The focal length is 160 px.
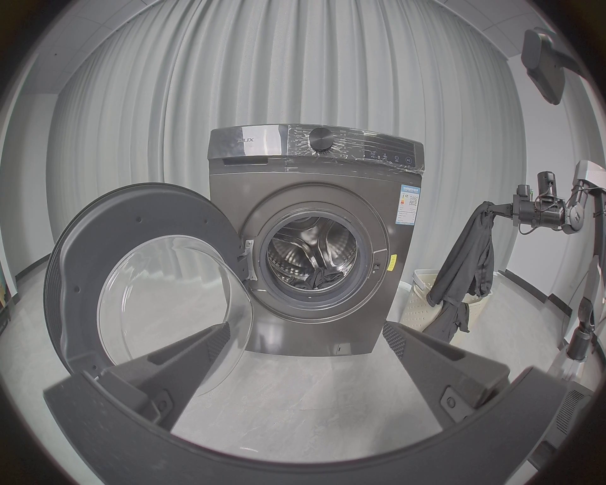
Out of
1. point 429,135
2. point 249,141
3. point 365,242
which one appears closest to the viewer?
point 249,141

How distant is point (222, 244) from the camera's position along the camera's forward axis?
1.152 ft

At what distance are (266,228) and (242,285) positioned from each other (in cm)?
18.2

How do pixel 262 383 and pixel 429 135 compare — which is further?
pixel 429 135

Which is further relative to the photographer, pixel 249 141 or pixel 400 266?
pixel 400 266

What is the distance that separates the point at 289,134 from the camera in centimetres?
35.9

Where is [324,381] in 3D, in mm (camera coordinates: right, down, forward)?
(87, 560, 523)

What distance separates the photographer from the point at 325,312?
540 mm

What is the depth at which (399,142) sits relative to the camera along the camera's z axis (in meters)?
0.359

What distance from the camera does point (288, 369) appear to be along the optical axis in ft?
1.875

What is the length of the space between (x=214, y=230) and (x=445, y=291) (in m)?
0.669

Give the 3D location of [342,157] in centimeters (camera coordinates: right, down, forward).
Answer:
(9.7, -20.4, 36.7)

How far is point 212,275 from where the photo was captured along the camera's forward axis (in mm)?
325

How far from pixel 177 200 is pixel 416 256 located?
138.5 cm

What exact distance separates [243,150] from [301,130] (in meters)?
0.152

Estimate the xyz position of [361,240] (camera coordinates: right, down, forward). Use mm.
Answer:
(168, -1, 453)

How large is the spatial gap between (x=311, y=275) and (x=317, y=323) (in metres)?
0.250

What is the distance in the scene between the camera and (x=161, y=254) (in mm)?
218

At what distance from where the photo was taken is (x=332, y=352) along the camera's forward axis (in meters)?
0.613

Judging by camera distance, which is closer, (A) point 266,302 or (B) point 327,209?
(B) point 327,209

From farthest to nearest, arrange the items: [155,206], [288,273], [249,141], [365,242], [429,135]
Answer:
[429,135] > [288,273] > [365,242] > [249,141] > [155,206]

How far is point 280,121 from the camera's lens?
0.775 metres

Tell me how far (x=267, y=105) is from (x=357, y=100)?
1.714 ft
